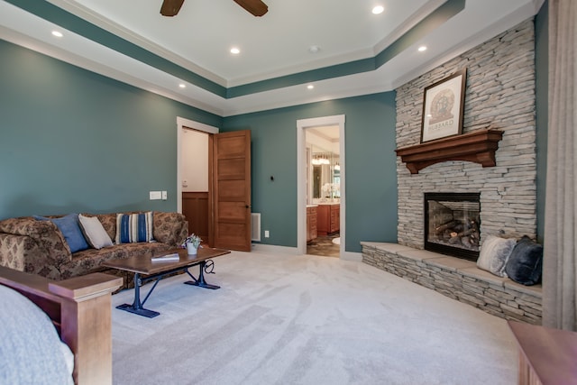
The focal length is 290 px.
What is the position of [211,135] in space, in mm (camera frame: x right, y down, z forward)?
(-1522, -1121, 5730)

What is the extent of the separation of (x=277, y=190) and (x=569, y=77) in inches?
164

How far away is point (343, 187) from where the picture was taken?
4.79 meters

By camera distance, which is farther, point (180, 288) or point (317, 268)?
point (317, 268)

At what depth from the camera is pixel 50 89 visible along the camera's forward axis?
10.8ft

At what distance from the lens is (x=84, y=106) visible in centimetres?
363

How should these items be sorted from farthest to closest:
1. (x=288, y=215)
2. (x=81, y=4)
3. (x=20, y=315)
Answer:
(x=288, y=215), (x=81, y=4), (x=20, y=315)

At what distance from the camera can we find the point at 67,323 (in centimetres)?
100

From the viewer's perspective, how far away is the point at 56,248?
2.71 metres

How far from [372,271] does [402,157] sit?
1.65 meters

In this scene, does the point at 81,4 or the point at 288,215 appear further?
the point at 288,215

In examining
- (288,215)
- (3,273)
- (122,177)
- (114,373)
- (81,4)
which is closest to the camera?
(3,273)

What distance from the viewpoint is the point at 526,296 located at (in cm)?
233

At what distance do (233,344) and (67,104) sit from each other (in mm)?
3388

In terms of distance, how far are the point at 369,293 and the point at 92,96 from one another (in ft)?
13.6

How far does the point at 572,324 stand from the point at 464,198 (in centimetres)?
178

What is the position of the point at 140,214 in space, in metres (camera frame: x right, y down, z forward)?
(-1.99, 0.29, 3.89)

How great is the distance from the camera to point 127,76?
409cm

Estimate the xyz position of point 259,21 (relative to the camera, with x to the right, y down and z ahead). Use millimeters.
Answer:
(-333, -1946, 3297)

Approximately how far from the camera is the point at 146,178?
4395 millimetres

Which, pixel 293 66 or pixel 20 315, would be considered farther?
pixel 293 66

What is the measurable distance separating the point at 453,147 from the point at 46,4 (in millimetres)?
4370

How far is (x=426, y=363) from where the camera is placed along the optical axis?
1868 millimetres
